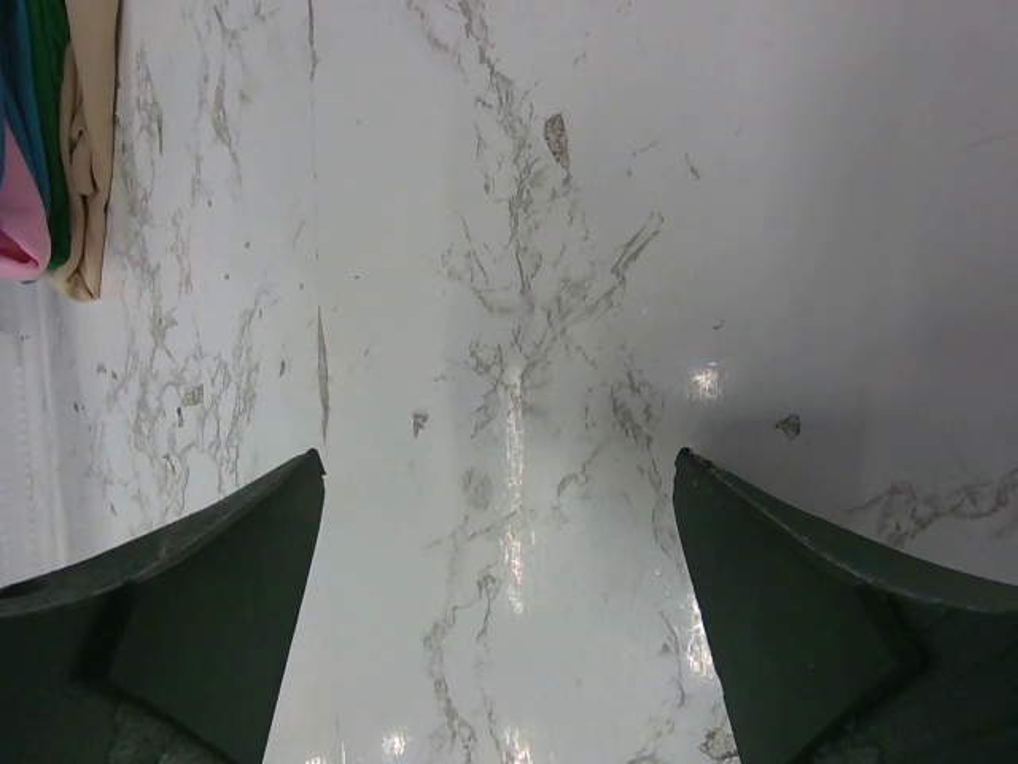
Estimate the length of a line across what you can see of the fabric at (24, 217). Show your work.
Actual size ≈ 6.6 cm
Endpoints: (24, 158), (24, 279)
Size in pixels = 279 − 158 = 121 px
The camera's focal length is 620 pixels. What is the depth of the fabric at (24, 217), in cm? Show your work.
Depth = focal length × actual size ÷ size in pixels = 620 × 6.6 ÷ 121 = 33.8 cm
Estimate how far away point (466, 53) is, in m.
0.187
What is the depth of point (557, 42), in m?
0.167
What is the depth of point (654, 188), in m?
0.153
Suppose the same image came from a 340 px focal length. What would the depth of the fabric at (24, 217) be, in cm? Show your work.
Depth = focal length × actual size ÷ size in pixels = 340 × 6.6 ÷ 121 = 18.5 cm
